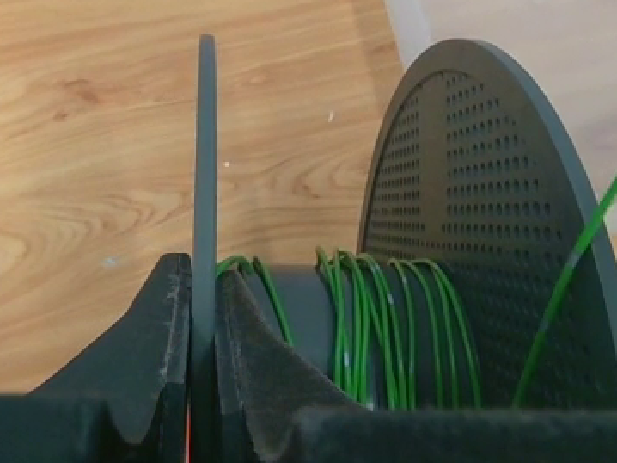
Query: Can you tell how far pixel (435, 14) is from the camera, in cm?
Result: 43.9 centimetres
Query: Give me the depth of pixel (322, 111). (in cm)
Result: 42.0 centimetres
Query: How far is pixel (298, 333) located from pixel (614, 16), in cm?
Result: 35.6 centimetres
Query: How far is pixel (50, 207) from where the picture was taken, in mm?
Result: 399 millimetres
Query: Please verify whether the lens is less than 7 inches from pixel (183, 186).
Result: nope
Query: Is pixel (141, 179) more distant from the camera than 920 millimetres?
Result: nope
